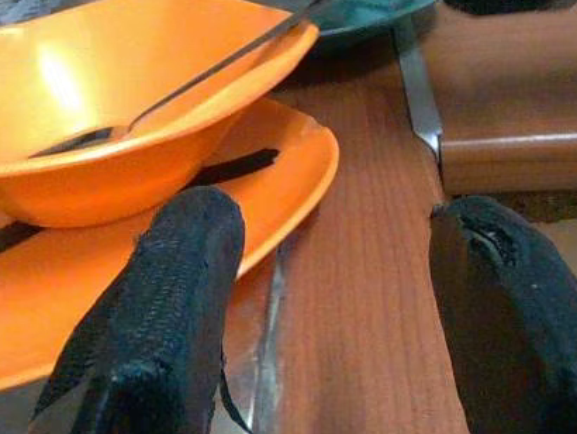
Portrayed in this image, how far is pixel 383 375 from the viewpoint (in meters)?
0.177

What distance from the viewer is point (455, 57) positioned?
342mm

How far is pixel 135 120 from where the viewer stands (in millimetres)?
283

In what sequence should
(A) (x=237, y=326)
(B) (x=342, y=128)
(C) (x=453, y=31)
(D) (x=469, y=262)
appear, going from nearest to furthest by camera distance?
(D) (x=469, y=262)
(A) (x=237, y=326)
(B) (x=342, y=128)
(C) (x=453, y=31)

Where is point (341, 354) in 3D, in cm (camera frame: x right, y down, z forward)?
(1.7, 4.3, 18.4)

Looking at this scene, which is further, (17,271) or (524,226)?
(17,271)

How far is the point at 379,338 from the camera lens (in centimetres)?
18.8

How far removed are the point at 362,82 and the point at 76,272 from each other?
0.637ft

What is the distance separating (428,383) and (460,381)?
0.290 feet

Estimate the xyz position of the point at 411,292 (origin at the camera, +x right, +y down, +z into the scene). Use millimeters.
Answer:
(43, 26, 201)

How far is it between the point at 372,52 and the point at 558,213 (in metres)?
0.145

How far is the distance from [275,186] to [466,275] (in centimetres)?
15.0

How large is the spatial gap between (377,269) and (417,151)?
0.082m

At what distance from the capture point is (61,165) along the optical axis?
0.152 meters

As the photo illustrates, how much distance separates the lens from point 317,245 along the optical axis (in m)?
0.223

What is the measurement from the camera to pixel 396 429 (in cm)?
16.4

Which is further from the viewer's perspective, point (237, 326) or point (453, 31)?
point (453, 31)

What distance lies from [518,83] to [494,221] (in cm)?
25.6

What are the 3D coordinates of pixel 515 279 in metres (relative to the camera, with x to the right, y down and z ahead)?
(0.028, 0.008, 0.073)

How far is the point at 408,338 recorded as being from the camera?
0.187 metres

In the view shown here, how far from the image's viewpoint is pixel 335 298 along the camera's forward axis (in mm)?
202

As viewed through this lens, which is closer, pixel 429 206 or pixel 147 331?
pixel 147 331

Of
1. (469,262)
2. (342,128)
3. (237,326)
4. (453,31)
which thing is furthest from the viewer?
(453,31)
